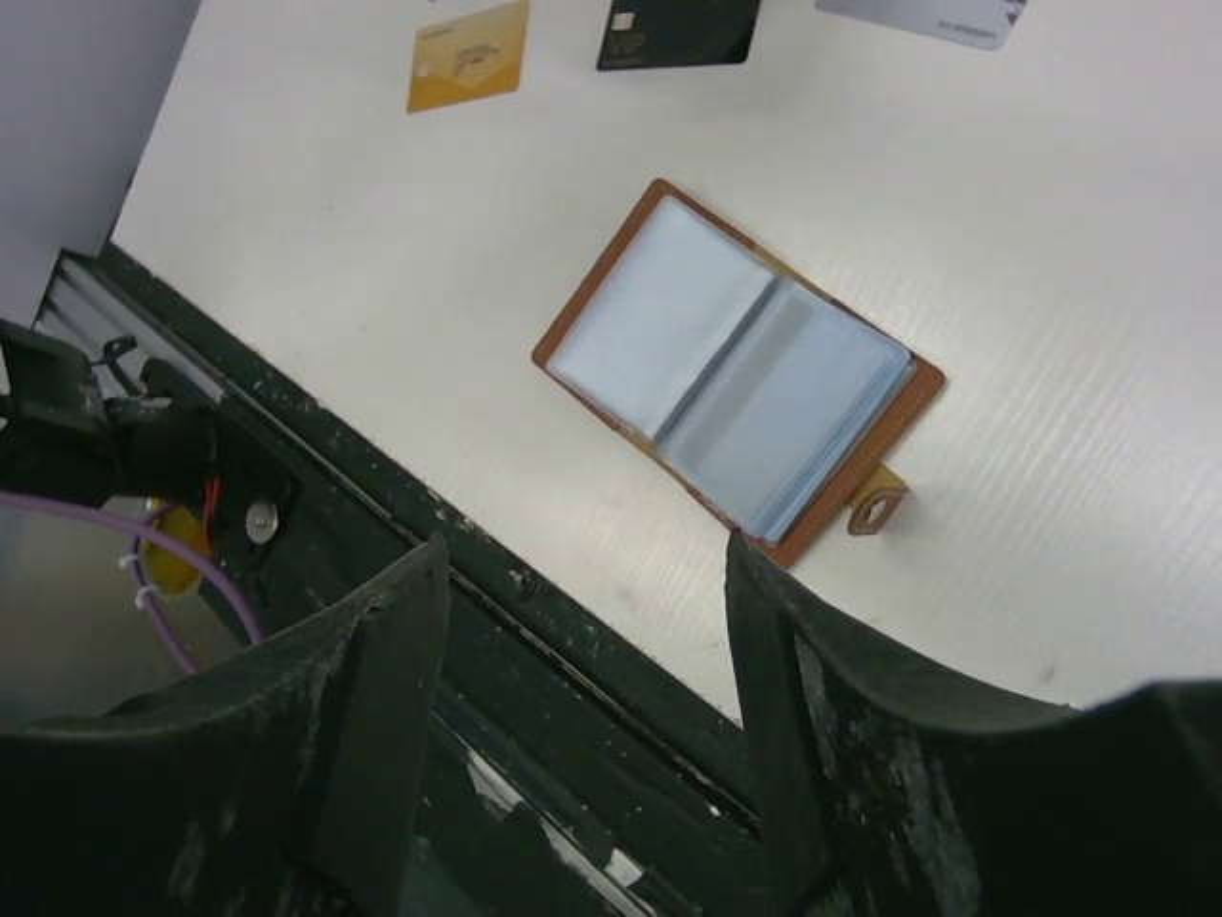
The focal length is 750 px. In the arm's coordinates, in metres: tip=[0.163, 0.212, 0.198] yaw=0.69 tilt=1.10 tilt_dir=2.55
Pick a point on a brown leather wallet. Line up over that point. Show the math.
Brown leather wallet: at (850, 488)
Going straight down, the gripper lands at: (821, 570)
Error right in the image ≈ 0.015 m
Error up in the image ≈ 0.032 m
Image right, in the arm's axes = (cos(yaw), sin(yaw)) = (cos(0.69), sin(0.69)) = (0.771, 0.637)
Image up, in the arm's axes = (-sin(yaw), cos(yaw)) = (-0.637, 0.771)
Move = error right · image right + error up · image up = 0.015 · (0.771, 0.637) + 0.032 · (-0.637, 0.771) = (-0.009, 0.034) m
New position = tip + move = (0.163, 0.212) + (-0.009, 0.034) = (0.154, 0.246) m
Distance to move = √((-0.009)² + 0.034²) = 0.035 m
Lined up before the move (within 0.02 m)? 0.035 ≥ 0.02, so no
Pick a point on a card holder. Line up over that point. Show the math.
Card holder: at (711, 354)
Going straight down, the gripper lands at: (821, 570)
Error right in the image ≈ -0.040 m
Error up in the image ≈ 0.094 m
Image right, in the arm's axes = (cos(yaw), sin(yaw)) = (cos(0.69), sin(0.69)) = (0.771, 0.637)
Image up, in the arm's axes = (-sin(yaw), cos(yaw)) = (-0.637, 0.771)
Move = error right · image right + error up · image up = -0.040 · (0.771, 0.637) + 0.094 · (-0.637, 0.771) = (-0.091, 0.047) m
New position = tip + move = (0.163, 0.212) + (-0.091, 0.047) = (0.072, 0.259) m
Distance to move = √((-0.091)² + 0.047²) = 0.102 m
Lined up before the move (within 0.02 m)? 0.102 ≥ 0.02, so no
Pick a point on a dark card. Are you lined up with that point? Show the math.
Dark card: at (652, 33)
Going straight down, the gripper lands at: (821, 570)
Error right in the image ≈ -0.067 m
Error up in the image ≈ 0.267 m
Image right, in the arm's axes = (cos(yaw), sin(yaw)) = (cos(0.69), sin(0.69)) = (0.771, 0.637)
Image up, in the arm's axes = (-sin(yaw), cos(yaw)) = (-0.637, 0.771)
Move = error right · image right + error up · image up = -0.067 · (0.771, 0.637) + 0.267 · (-0.637, 0.771) = (-0.222, 0.163) m
New position = tip + move = (0.163, 0.212) + (-0.222, 0.163) = (-0.059, 0.375) m
Distance to move = √((-0.222)² + 0.163²) = 0.275 m
Lined up (within 0.02 m)? 0.275 ≥ 0.02, so no
